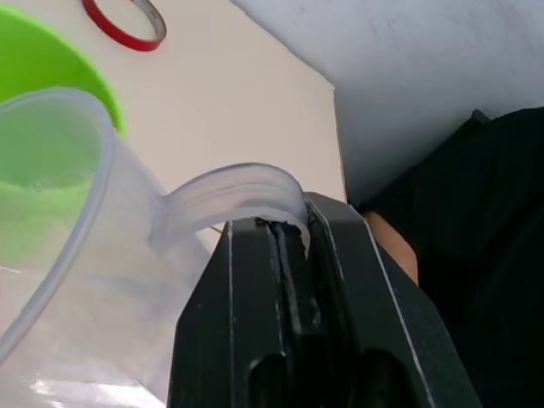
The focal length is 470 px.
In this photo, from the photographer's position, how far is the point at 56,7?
16.20 inches

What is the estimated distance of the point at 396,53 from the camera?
0.753m

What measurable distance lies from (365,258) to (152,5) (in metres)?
0.517

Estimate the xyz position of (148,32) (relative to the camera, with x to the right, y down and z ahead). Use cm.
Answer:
(-13.0, -17.9, 49.0)

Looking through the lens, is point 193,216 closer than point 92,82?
Yes

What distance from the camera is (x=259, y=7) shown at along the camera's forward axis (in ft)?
2.251

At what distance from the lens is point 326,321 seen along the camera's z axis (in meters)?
0.063

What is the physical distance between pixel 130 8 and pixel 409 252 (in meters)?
0.492

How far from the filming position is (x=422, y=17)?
0.712 m

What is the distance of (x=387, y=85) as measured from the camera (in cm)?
79.3

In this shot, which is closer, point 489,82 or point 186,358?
point 186,358

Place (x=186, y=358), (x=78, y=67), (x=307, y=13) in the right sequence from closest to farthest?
(x=186, y=358) → (x=78, y=67) → (x=307, y=13)

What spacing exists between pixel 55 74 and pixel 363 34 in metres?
0.571

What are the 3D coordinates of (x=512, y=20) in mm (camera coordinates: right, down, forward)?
(357, -272, 717)

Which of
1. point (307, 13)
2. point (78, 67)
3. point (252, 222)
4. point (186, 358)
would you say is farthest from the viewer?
point (307, 13)

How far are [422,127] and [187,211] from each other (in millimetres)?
827

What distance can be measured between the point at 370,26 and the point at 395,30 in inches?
1.55

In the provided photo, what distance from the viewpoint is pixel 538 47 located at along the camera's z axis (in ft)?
2.454

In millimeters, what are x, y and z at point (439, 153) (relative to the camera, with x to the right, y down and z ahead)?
(271, -82, 774)

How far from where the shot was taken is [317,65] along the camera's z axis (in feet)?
2.491

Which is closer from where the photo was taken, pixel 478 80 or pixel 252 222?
pixel 252 222

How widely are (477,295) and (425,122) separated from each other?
12.43 inches

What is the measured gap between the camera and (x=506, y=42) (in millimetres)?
745
